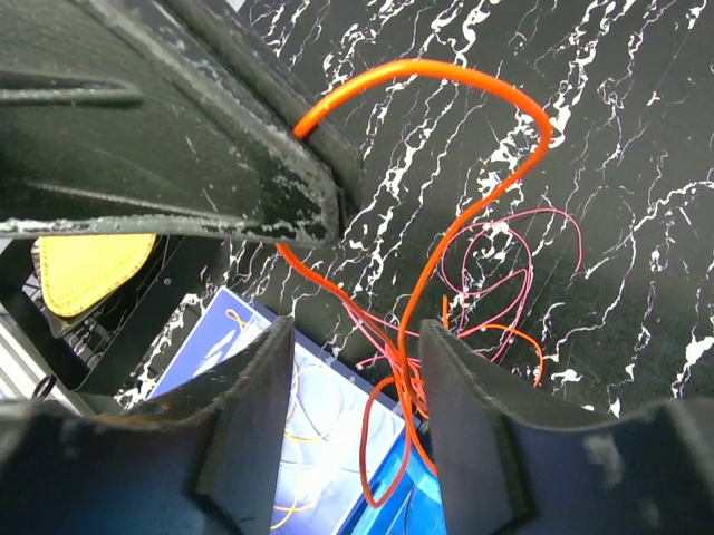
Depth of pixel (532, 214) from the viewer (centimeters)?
Approximately 42.9 centimeters.
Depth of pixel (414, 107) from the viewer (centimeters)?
Approximately 51.4 centimeters.
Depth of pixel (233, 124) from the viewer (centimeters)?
Approximately 6.0 centimeters.
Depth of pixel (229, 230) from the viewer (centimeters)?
Approximately 7.1 centimeters.
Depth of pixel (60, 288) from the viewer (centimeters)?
Approximately 54.3 centimeters.
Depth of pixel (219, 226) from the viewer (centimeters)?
Approximately 7.1 centimeters.
